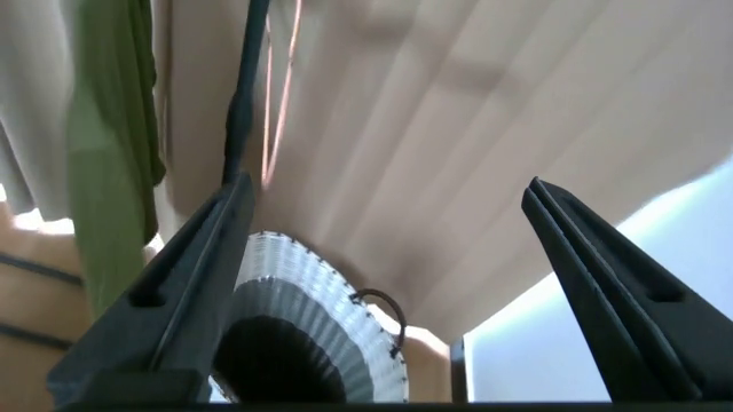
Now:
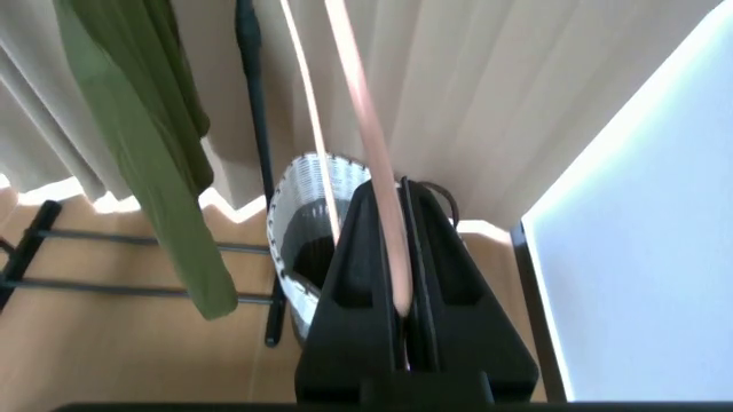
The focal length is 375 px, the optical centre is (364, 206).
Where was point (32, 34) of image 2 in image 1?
[20, 41]
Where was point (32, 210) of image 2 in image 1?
out of view
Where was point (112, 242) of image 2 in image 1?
[22, 266]
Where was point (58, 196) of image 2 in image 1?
out of view
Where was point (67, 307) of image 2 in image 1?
out of view
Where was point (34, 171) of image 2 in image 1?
out of view
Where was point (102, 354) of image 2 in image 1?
out of view
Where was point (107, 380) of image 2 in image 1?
out of view
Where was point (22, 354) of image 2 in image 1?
out of view
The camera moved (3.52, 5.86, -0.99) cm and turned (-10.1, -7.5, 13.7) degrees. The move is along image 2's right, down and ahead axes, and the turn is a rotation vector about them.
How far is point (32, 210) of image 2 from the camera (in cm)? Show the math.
Match in image 1: out of view, so can't triangulate
Estimated depth ≈ 108.6 cm
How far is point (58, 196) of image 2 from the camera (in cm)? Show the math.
Match in image 1: out of view, so can't triangulate
Estimated depth ≈ 111.4 cm
